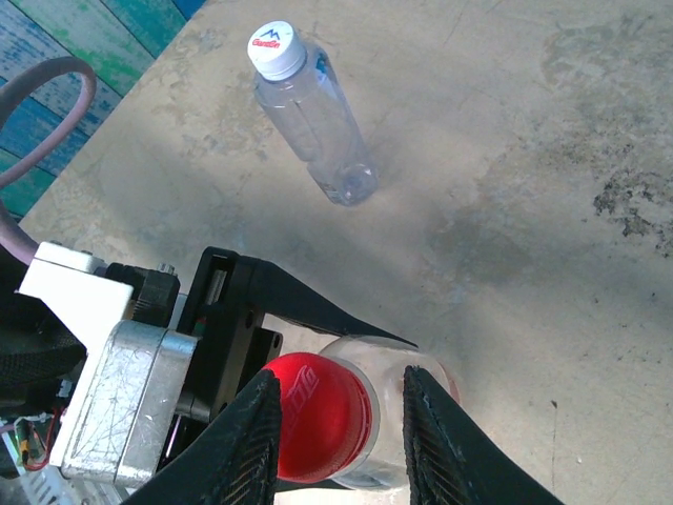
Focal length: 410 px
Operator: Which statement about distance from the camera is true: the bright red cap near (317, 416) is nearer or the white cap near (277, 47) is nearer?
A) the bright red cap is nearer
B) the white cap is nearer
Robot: A) the bright red cap is nearer
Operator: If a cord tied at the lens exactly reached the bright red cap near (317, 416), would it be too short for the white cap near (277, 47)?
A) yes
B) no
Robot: A) yes
